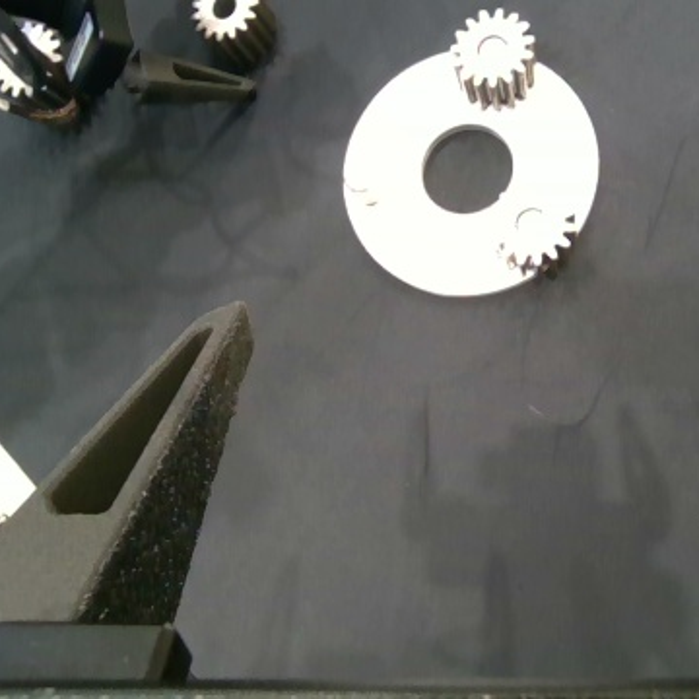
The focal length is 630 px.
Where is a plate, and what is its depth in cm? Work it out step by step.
Position in the image: (389, 195)
Endpoints: (347, 163), (596, 192)
Span in the image = √((596 - 347)² + (192 - 163)²) = 251 px
Real span ≈ 13.5 cm
Depth = focal length · real span / span in the image = 630 · 13.5 / 251 = 33.9 cm
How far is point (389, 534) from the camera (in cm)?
33.2
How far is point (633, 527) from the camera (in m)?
0.31
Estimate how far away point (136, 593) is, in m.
0.08
